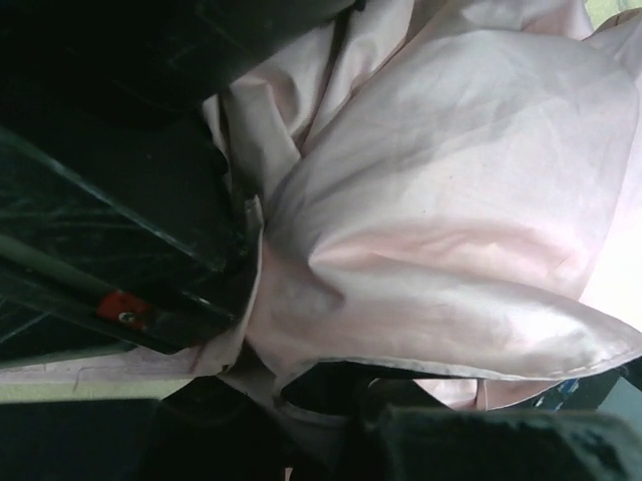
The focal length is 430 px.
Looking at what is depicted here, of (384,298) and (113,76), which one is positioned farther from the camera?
(384,298)

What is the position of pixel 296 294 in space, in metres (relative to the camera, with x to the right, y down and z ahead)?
(-0.004, 0.010, 0.081)

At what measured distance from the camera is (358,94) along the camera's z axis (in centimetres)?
8.5

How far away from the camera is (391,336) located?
3.04 inches

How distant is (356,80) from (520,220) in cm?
4.4

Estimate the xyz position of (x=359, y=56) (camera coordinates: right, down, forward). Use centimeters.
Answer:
(0.8, -3.6, 8.5)

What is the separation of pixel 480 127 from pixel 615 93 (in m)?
0.041

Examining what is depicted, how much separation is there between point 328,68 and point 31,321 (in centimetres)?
7.8

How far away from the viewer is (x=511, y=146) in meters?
0.087

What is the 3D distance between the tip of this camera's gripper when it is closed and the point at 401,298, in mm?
75

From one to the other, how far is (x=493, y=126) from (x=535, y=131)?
1.1 centimetres

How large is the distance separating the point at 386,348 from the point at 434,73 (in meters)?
0.054

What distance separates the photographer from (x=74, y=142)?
0.041m

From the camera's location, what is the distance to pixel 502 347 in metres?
0.078

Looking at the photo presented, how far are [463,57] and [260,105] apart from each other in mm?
42

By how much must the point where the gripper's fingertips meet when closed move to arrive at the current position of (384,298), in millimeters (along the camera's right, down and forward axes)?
(11, -15, -72)

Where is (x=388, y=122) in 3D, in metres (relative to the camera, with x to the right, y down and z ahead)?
(0.013, -0.023, 0.083)

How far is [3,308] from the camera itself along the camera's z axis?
0.084 m

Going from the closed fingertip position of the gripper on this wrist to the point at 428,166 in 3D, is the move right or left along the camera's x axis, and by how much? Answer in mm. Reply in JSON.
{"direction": "right", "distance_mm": 20}

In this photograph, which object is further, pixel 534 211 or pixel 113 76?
pixel 534 211

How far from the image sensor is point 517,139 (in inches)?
3.43

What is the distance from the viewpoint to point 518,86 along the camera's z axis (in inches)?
3.48

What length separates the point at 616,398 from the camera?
1.018ft

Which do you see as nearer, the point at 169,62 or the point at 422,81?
the point at 169,62
